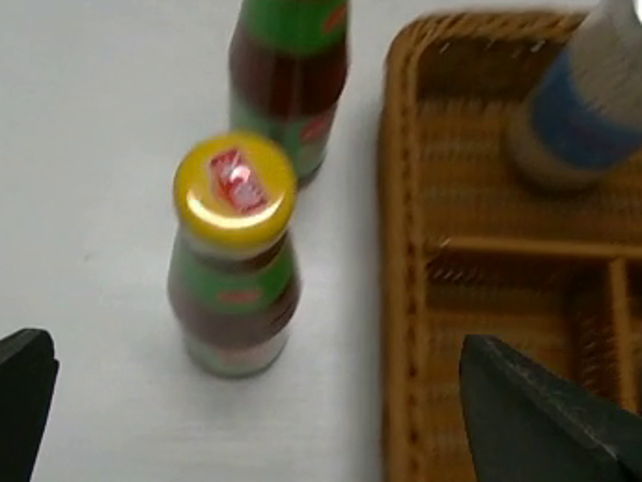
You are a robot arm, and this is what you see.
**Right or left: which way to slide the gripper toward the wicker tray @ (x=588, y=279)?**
Right

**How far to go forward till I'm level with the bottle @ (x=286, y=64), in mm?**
160 mm

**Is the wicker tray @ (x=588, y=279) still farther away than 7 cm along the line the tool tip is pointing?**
Yes

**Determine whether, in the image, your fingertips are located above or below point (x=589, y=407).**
Above

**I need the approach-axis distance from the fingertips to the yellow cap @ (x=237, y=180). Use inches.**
2.4 in

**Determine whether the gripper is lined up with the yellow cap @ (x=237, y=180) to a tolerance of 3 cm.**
Yes

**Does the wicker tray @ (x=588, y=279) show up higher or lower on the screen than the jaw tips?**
Higher

